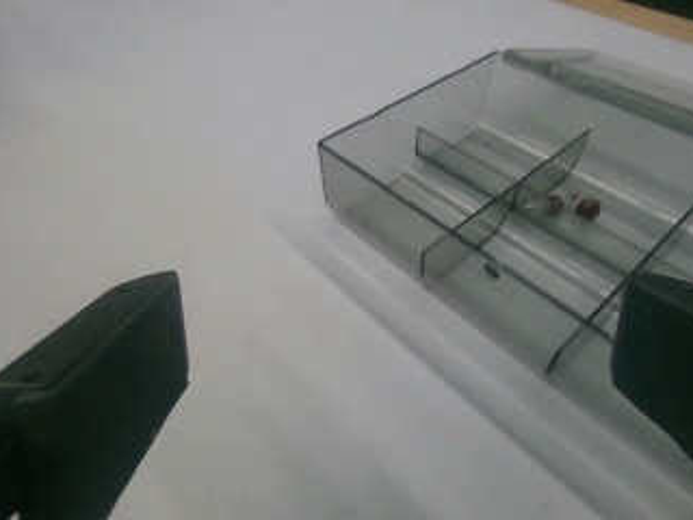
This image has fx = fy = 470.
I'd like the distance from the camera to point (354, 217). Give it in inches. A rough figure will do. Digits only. 8
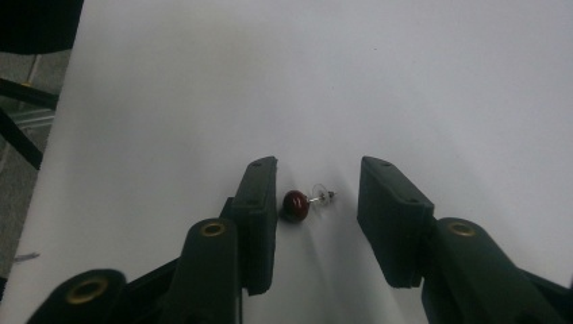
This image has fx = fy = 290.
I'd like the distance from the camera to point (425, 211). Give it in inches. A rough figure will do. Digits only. 3
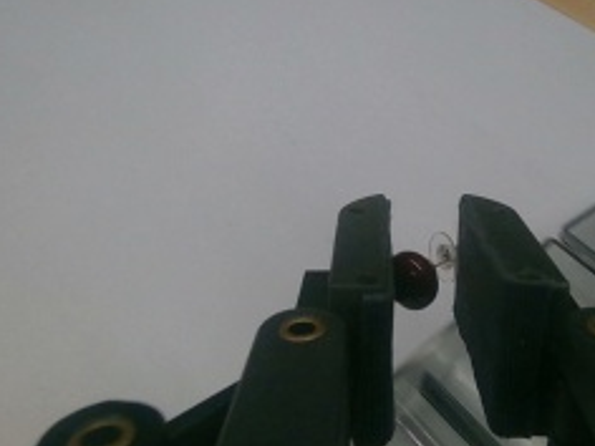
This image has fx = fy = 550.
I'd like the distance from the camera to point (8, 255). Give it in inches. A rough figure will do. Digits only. 10
